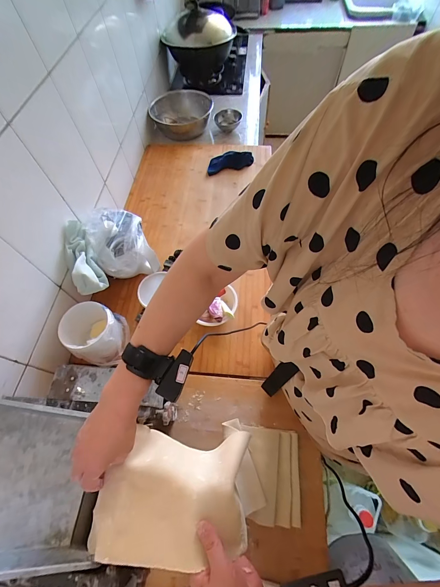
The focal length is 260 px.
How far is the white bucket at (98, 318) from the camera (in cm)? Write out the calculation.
Opposite edges: (61, 318), (124, 348)
True size ≈ 18.6 cm
Size in pixels = √((124 − 61)² + (348 − 318)²) = 70 px
Depth = focal length × true size / size in pixels = 260 × 18.6 / 70 = 69.1 cm
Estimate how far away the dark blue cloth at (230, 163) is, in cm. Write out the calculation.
Opposite edges: (207, 167), (253, 158)
True size ≈ 20.2 cm
Size in pixels = √((253 − 207)² + (167 − 158)²) = 47 px
Depth = focal length × true size / size in pixels = 260 × 20.2 / 47 = 111.7 cm
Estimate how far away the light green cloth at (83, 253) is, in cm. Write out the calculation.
Opposite edges: (68, 220), (100, 291)
True size ≈ 20.3 cm
Size in pixels = √((100 − 68)² + (291 − 220)²) = 78 px
Depth = focal length × true size / size in pixels = 260 × 20.3 / 78 = 67.7 cm
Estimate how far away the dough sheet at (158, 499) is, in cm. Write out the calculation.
Opposite edges: (89, 534), (247, 533)
True size ≈ 23.4 cm
Size in pixels = √((247 − 89)² + (534 − 533)²) = 158 px
Depth = focal length × true size / size in pixels = 260 × 23.4 / 158 = 38.5 cm
